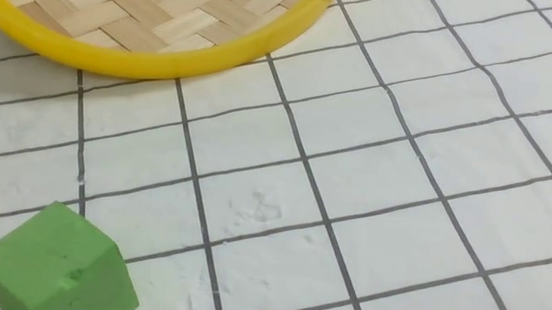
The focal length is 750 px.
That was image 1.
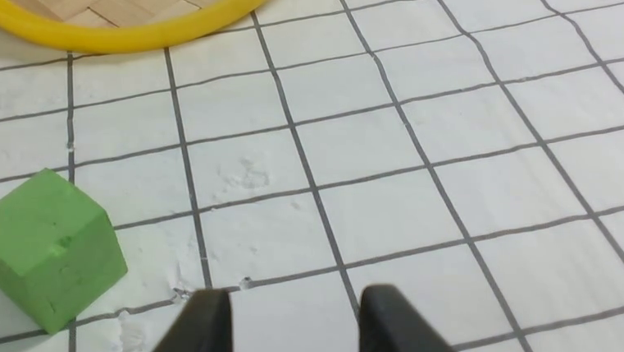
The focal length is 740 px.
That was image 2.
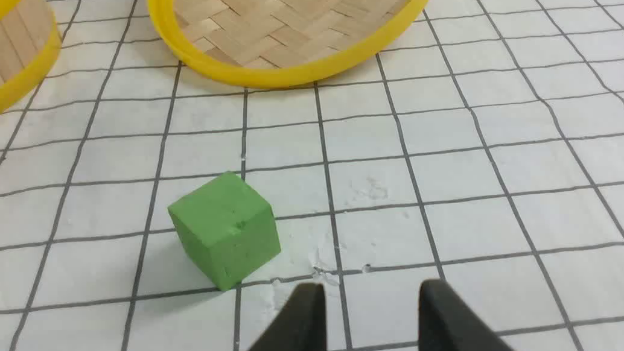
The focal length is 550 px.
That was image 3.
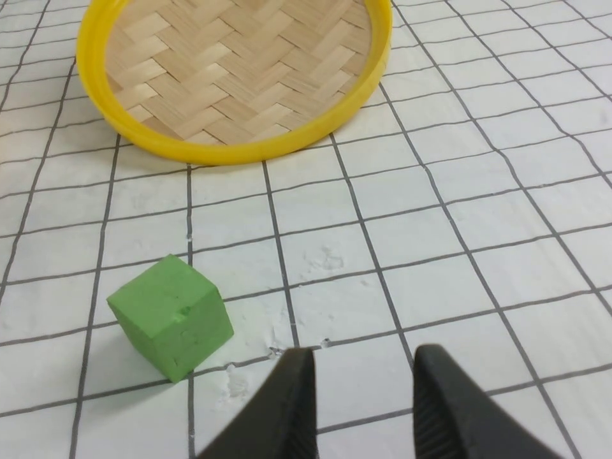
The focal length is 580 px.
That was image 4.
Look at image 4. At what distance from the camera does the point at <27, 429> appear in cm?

I'd estimate 23.8 cm.

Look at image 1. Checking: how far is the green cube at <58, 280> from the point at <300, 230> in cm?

They're about 9.6 cm apart.

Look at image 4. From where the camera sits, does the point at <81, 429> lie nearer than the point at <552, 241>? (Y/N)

Y

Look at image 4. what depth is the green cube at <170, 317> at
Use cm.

It's about 22.7 cm away.

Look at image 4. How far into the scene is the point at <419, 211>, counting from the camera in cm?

31.4 cm or so.

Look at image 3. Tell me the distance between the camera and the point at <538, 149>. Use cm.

Looks like 30.6 cm.

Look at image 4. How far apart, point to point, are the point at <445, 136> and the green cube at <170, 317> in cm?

They're about 21.7 cm apart.

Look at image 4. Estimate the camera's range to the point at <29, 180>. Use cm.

It's about 37.2 cm away.

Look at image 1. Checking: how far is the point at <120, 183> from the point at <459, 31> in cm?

I get 18.6 cm.

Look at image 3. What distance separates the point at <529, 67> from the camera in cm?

The depth is 36.7 cm.

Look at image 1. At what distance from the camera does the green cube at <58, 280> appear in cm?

I'd say 22.4 cm.

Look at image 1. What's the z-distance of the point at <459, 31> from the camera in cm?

Depth: 37.9 cm.

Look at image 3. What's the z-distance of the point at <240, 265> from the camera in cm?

About 24.5 cm.

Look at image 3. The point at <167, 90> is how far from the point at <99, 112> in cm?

Just about 4.5 cm.

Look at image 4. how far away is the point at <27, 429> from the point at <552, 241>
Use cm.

About 25.3 cm, straight-line.

